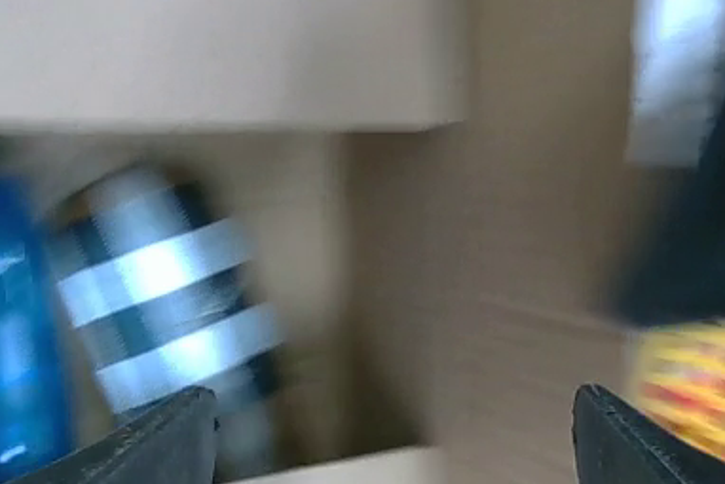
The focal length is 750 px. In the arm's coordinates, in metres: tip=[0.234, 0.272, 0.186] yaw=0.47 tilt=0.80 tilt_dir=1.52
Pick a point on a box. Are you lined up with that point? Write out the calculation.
Box: at (441, 264)
Where the gripper would land if it went straight down: (238, 299)
Gap right in the picture ~ 0.052 m
Gap up in the picture ~ 0.015 m
Picture right, in the arm's axes = (cos(yaw), sin(yaw)) = (cos(0.47), sin(0.47)) = (0.892, 0.453)
Picture up, in the arm's axes = (-sin(yaw), cos(yaw)) = (-0.453, 0.892)
Move = gap right * picture right + gap up * picture up = 0.052 * (0.892, 0.453) + 0.015 * (-0.453, 0.892) = (0.040, 0.037) m
Goal = tip + move = (0.234, 0.272) + (0.040, 0.037) = (0.274, 0.309) m
Distance to move = sqrt(0.040**2 + 0.037**2) = 0.054 m
Lined up (within 0.02 m)? 0.054 >= 0.02, so no
